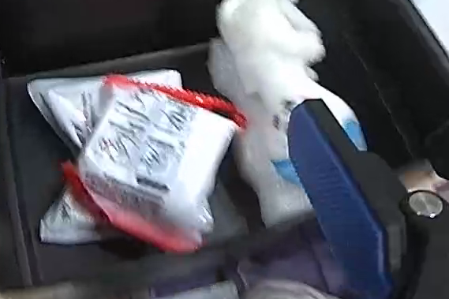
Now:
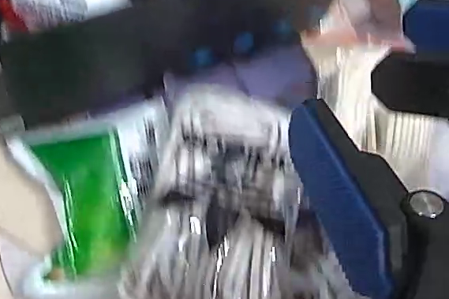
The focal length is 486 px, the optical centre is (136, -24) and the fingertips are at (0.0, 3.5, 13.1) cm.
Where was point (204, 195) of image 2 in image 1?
out of view
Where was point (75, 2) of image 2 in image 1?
[155, 190]
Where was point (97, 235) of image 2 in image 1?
out of view
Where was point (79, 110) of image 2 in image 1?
[143, 286]
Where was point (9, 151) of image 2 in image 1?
out of view
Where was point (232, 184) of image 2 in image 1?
out of view
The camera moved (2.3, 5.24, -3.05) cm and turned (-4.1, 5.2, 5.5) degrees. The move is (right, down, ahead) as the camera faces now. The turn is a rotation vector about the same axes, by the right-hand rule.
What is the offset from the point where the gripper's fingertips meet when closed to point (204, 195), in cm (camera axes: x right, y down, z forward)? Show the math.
Same point in image 1: out of view, so can't triangulate
Depth by eye ≈ 15.1 cm
Right of the camera ≈ 2.3 cm
Down from the camera ≈ 7.4 cm
From the fingertips = (right, down, depth) − fingertips = (2.3, 7.4, 15.1) − (0.0, 3.5, 13.1) = (2.3, 3.9, 2.0) cm
Between the fingers? no
